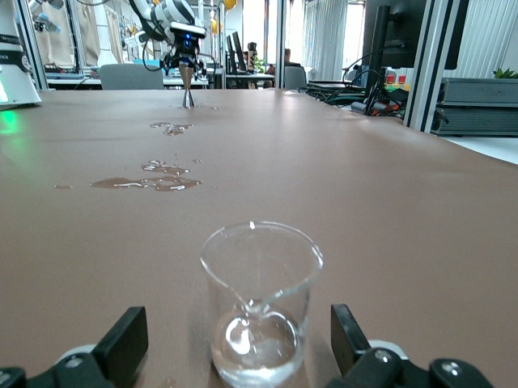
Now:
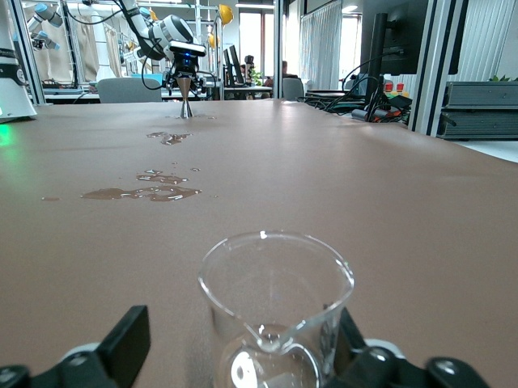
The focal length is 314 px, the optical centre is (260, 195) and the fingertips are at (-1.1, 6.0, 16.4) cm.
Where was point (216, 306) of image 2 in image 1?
[214, 280]
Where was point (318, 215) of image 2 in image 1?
[310, 207]
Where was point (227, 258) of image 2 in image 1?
[223, 244]
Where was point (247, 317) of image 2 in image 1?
[239, 293]
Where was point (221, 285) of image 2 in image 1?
[218, 267]
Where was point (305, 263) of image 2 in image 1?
[287, 249]
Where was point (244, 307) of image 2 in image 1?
[237, 286]
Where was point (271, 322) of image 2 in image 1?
[259, 298]
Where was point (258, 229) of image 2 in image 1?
[253, 219]
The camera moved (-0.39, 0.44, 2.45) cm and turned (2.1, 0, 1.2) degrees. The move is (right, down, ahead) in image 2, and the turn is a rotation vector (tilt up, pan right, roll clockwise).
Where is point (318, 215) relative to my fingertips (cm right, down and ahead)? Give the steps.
Match in image 1: (310, 207)
Lens distortion: small
Corrected for the turn = (310, 207) rotated by (-2.1, 0, -1.2) degrees = (310, 217)
Disparity in x = 310 - 318 = -8 px, too small to triangulate
Depth ≈ 29.1 cm
Right of the camera = (x - centre x) * depth / focal length = (318 - 260) * 29.1 / 314 = 5.4 cm
Down from the camera = (y - centre y) * depth / focal length = (215 - 195) * 29.1 / 314 = 1.9 cm
From the fingertips = (right, down, depth) - fingertips = (5.4, 1.9, 29.1) - (-1.1, 6.0, 16.4) = (6.5, -4.1, 12.7) cm
Between the fingers? no
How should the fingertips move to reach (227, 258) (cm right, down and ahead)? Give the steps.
Match in image 1: (223, 244)
Lens distortion: small
Corrected for the turn = (223, 244) rotated by (-2.1, 0, -1.2) degrees = (224, 257)
Disparity in x = 224 - 227 = -3 px, too small to triangulate
Depth ≈ 21.4 cm
Right of the camera = (x - centre x) * depth / focal length = (227 - 260) * 21.4 / 314 = -2.2 cm
Down from the camera = (y - centre y) * depth / focal length = (258 - 195) * 21.4 / 314 = 4.3 cm
From the fingertips = (right, down, depth) - fingertips = (-2.2, 4.3, 21.4) - (-1.1, 6.0, 16.4) = (-1.1, -1.7, 5.0) cm
Between the fingers? no
